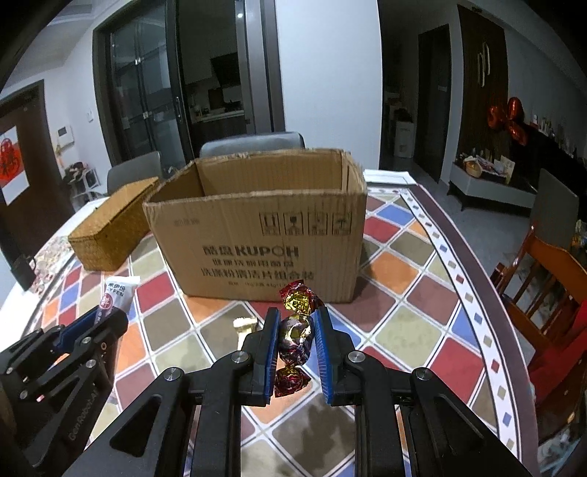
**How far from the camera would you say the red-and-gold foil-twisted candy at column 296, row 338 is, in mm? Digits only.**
100

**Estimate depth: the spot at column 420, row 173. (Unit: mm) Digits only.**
2573

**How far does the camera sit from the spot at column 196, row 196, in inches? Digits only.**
12.7

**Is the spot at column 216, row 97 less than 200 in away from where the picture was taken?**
Yes.

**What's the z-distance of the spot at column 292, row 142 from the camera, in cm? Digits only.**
66.0

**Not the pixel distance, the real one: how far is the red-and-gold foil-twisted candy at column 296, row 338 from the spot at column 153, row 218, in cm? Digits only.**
20.2

